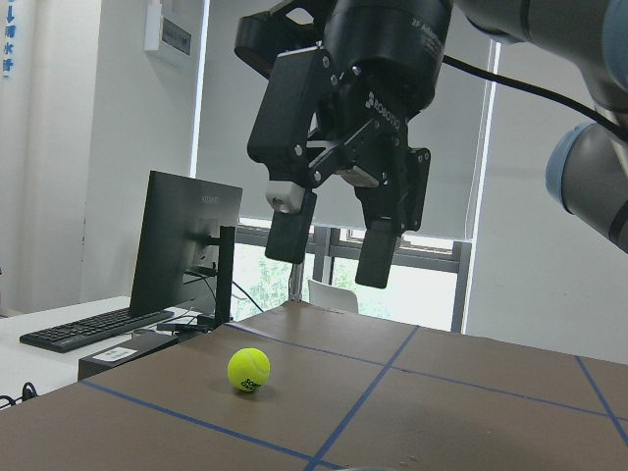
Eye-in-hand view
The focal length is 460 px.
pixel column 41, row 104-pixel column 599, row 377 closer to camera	pixel column 599, row 377
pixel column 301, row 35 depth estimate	0.32 metres
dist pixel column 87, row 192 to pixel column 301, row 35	2.13 metres
